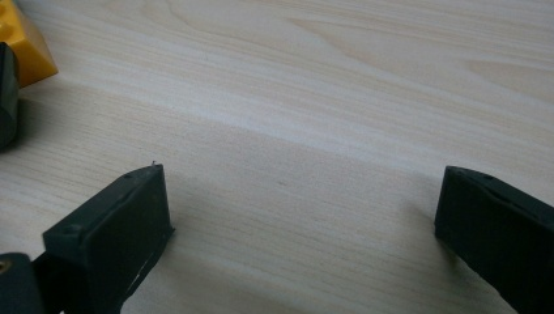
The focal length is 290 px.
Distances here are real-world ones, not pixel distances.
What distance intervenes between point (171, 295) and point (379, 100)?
108 millimetres

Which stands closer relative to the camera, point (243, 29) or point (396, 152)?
point (396, 152)

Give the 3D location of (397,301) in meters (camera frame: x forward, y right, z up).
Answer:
(0.087, 0.037, -0.045)

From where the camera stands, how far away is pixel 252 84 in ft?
0.415

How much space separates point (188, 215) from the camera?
0.326 feet

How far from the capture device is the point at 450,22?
0.478 ft

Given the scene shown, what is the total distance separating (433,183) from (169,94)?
4.45 inches

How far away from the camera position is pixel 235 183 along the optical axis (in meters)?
0.105

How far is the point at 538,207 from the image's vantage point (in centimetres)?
6.1

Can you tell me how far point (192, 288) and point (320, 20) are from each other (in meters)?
0.135

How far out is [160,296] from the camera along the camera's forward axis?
8.7 centimetres

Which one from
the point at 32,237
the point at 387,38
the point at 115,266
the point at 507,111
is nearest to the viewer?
the point at 115,266

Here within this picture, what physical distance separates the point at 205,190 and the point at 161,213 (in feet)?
0.088

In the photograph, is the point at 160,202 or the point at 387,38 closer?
the point at 160,202

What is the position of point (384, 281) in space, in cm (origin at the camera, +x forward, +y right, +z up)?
(9.0, 3.4, -4.0)

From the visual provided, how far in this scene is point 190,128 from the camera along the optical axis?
0.380 feet

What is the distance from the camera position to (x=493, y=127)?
4.59 inches

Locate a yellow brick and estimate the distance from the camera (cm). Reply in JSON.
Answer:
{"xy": [22, 42], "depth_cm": 11.2}
